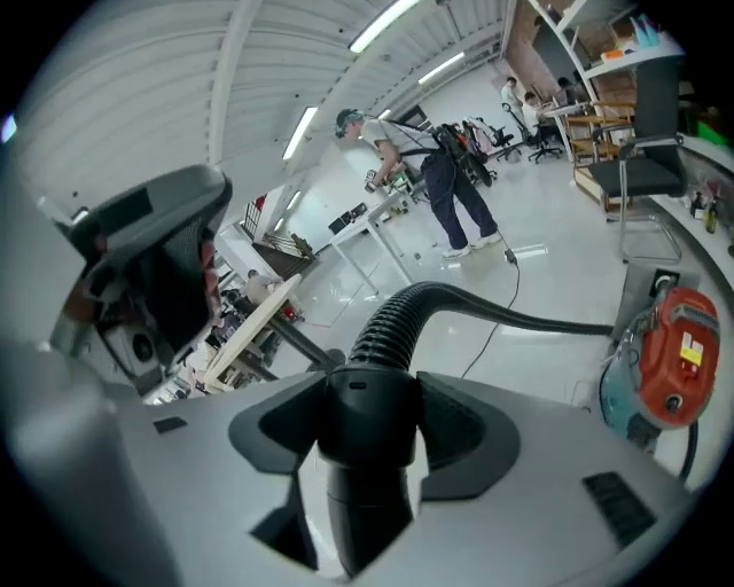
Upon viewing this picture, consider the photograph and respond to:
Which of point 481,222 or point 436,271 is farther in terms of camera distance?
point 436,271

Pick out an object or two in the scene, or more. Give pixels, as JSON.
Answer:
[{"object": "vacuum hose", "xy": [396, 317]}]

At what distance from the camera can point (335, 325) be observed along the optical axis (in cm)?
198.4

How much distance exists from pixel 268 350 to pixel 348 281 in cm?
182.3

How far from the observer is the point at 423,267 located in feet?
5.72

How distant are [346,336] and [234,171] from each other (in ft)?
11.36

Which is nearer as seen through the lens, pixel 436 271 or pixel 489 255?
pixel 489 255

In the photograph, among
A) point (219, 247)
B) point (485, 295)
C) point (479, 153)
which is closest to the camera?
point (485, 295)

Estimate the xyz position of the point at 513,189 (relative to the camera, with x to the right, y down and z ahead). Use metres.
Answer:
(2.005, -1.337, 1.767)

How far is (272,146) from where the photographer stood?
2581 mm

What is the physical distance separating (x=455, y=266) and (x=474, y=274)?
241 mm

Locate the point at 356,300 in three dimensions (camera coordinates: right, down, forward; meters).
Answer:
(-0.141, 0.176, 2.142)

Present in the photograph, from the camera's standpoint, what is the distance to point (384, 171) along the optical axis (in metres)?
1.19

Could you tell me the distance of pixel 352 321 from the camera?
180.3 centimetres

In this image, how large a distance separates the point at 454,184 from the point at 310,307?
2.90 m

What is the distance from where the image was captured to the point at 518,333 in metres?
0.69

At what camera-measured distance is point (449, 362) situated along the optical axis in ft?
2.74

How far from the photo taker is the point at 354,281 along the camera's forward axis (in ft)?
8.88
